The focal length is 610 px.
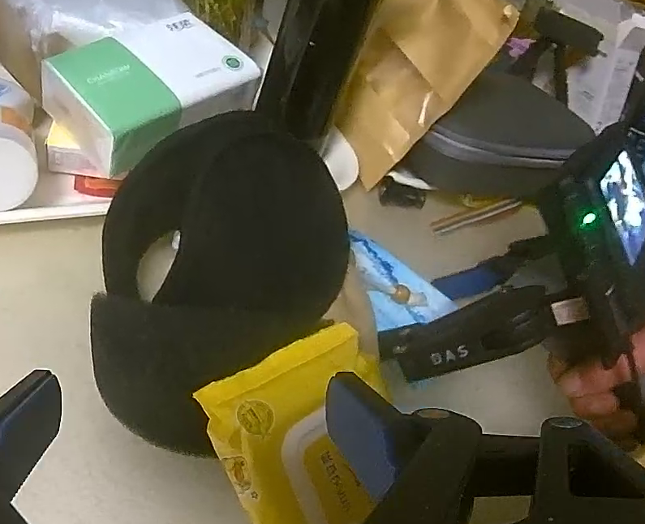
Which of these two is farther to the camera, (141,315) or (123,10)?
(123,10)

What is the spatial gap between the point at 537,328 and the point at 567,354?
3.5 cm

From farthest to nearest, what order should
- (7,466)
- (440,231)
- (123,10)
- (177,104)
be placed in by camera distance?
1. (440,231)
2. (123,10)
3. (177,104)
4. (7,466)

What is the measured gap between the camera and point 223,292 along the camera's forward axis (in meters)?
0.31

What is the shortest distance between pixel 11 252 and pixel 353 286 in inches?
8.78

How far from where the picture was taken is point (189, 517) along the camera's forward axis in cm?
28.9

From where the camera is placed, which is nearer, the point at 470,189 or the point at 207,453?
the point at 207,453

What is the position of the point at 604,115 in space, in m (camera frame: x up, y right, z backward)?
(0.170, 0.352, -0.663)

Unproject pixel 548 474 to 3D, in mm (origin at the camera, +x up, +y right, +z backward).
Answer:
(-31, 35, -83)

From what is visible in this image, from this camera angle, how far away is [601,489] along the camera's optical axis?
0.09 metres

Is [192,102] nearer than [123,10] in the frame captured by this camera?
Yes

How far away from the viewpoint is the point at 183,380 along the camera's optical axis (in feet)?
0.90

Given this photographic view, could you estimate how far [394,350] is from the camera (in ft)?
1.13

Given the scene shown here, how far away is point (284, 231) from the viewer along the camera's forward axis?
0.33 m

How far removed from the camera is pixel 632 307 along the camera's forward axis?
274mm

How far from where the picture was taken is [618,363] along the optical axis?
0.29 metres

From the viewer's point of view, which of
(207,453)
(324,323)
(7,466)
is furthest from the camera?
(324,323)

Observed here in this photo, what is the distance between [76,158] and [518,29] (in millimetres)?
525

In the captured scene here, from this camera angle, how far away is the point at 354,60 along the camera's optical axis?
0.44 meters

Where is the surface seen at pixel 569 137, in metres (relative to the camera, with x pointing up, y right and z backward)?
(0.115, 0.243, -0.539)

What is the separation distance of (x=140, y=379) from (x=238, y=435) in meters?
0.06

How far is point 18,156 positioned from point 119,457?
19.5 cm

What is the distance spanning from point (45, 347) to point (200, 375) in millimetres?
113
